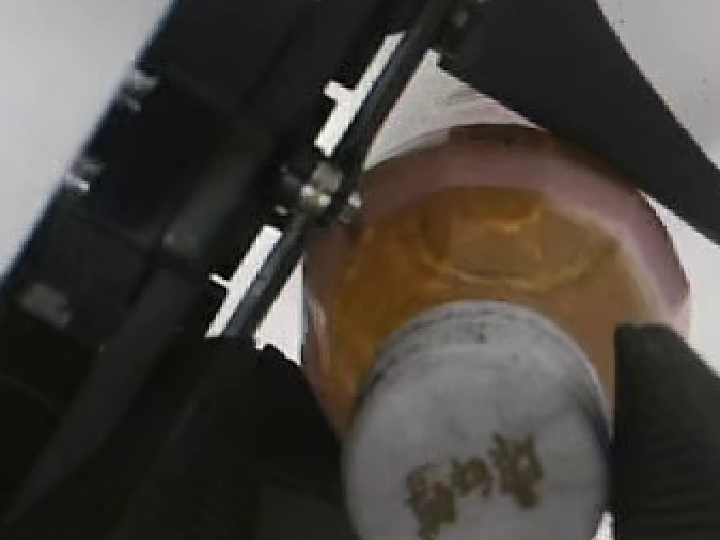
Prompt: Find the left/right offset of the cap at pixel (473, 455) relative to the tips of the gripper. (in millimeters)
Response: right by 3 millimetres

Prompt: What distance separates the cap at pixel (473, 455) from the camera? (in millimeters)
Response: 108 millimetres

